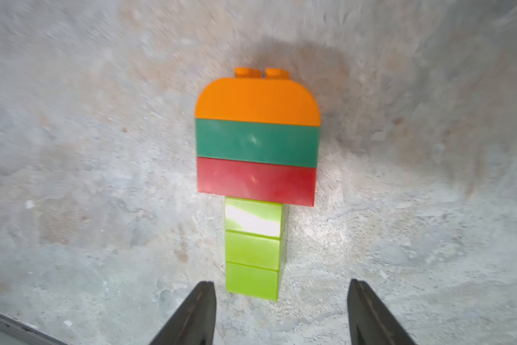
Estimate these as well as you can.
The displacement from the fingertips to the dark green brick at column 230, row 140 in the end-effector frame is 2.5 centimeters to the left, 3.6 centimeters up and 4.7 centimeters forward.
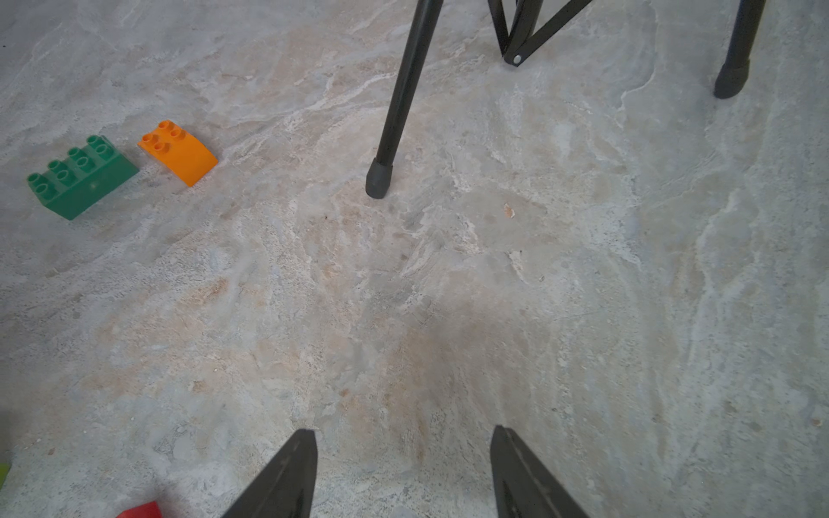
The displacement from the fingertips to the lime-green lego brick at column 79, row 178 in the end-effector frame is 25.9 centimeters to the left, 4.8 centimeters up and 17.5 centimeters forward.
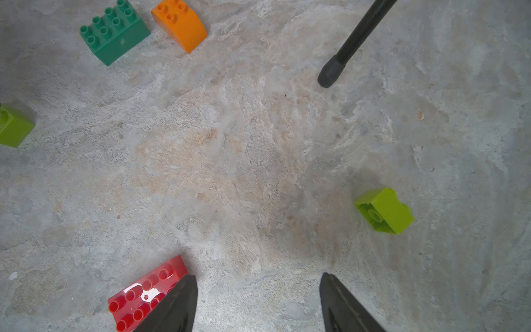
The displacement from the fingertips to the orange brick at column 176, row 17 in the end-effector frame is 9.1 centimeters to the left, 14.1 centimeters up and 19.1 centimeters forward.
